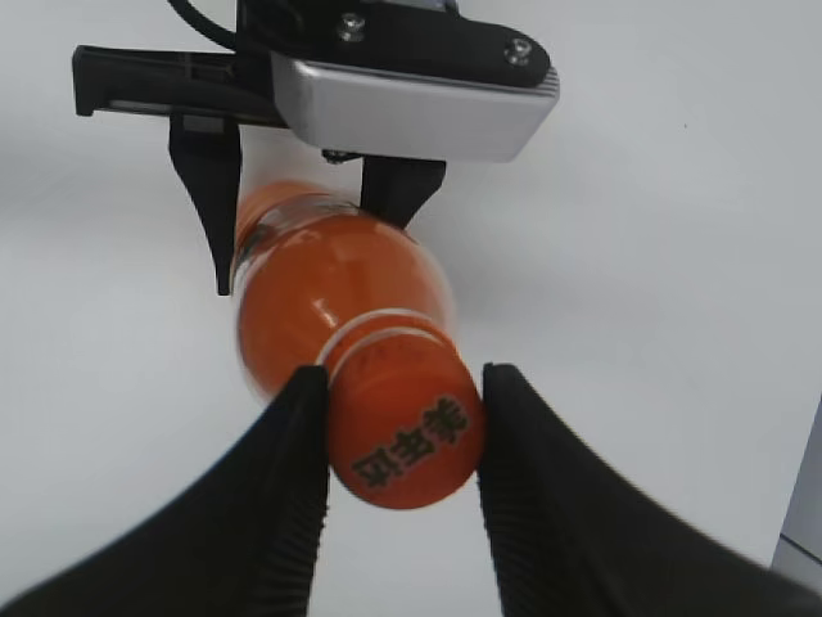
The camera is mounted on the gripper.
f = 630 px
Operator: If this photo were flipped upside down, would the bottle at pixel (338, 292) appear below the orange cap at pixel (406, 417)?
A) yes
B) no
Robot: A)
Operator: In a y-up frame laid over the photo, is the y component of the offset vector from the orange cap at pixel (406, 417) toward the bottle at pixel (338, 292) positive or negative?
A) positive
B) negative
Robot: A)
